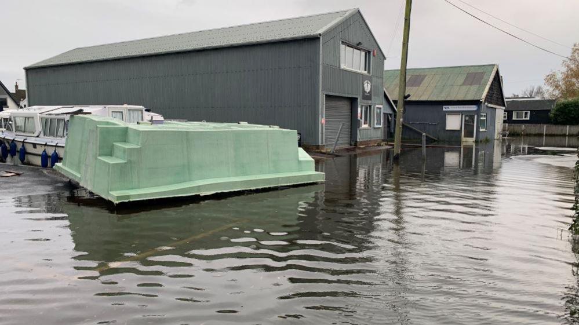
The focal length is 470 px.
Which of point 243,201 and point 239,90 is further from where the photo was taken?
point 239,90

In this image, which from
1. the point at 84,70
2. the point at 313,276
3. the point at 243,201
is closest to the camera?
the point at 313,276

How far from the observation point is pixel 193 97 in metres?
27.4

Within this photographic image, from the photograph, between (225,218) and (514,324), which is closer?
(514,324)

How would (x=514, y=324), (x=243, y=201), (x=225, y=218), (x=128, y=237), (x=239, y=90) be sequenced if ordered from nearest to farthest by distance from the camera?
(x=514, y=324), (x=128, y=237), (x=225, y=218), (x=243, y=201), (x=239, y=90)

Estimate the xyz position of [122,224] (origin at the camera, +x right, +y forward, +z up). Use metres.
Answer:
(-2.96, 8.25, -1.10)

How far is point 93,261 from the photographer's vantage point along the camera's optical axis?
20.2 feet

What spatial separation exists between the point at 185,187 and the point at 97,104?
24.8m

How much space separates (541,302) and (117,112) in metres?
17.1

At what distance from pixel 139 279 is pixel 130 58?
27213mm

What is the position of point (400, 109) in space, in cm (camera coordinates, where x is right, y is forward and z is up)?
(484, 2023, 232)

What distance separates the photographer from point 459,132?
37.2 meters

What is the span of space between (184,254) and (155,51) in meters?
24.7

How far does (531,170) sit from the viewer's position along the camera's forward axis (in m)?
18.2

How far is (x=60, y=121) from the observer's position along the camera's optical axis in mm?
16547

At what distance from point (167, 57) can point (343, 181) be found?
18094 mm

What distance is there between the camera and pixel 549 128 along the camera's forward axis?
57.5 meters

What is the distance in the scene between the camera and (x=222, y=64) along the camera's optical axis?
85.4 feet

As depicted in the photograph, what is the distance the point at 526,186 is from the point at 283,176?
728 centimetres

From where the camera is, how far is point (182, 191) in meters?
10.4

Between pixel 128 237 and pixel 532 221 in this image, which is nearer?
pixel 128 237

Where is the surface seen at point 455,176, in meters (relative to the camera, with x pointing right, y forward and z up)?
(5.68, 15.93, -0.50)

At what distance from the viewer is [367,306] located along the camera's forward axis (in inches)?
190
